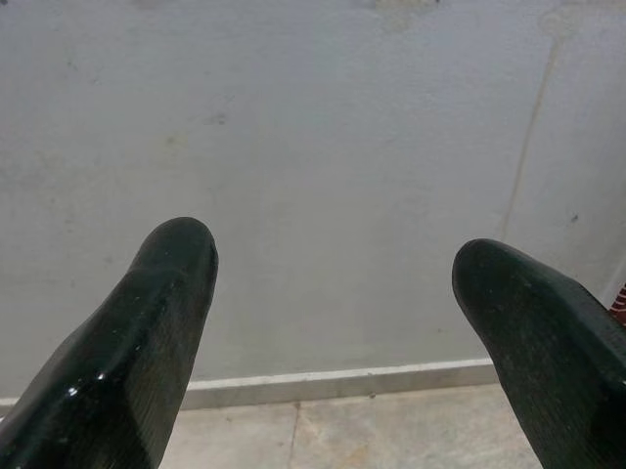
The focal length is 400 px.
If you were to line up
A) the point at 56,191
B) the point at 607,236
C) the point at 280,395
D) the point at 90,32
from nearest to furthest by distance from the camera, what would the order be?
the point at 90,32
the point at 56,191
the point at 607,236
the point at 280,395

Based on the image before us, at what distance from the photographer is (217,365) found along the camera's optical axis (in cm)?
82.8

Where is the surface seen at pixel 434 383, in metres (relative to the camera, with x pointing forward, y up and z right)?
(0.907, -0.342, 0.275)

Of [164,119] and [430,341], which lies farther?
[430,341]

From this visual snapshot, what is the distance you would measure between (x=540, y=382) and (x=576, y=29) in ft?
1.99

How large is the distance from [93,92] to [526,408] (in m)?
0.57

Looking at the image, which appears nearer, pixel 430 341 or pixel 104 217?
pixel 104 217

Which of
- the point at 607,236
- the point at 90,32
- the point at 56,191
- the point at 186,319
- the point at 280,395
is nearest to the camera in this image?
the point at 186,319

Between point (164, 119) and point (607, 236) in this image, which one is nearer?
point (164, 119)

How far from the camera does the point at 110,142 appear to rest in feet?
1.77

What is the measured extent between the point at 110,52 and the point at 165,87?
7.2 centimetres

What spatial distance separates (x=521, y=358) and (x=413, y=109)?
522 mm

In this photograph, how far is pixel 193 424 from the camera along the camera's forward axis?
87.1cm

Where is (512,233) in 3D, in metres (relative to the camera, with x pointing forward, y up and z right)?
(0.696, 0.004, 0.348)

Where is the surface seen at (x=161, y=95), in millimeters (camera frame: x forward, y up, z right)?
(509, 182, -199)

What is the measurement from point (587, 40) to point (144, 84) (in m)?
0.58

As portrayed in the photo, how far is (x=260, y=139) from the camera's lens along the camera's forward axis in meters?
0.55

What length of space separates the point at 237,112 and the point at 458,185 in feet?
1.17

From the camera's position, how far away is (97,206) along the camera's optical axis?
593 mm

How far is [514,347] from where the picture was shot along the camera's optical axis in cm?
7.9

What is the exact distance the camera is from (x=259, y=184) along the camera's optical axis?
59.4 centimetres

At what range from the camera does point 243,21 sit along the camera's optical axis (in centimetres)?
46.8

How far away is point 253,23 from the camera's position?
470 millimetres
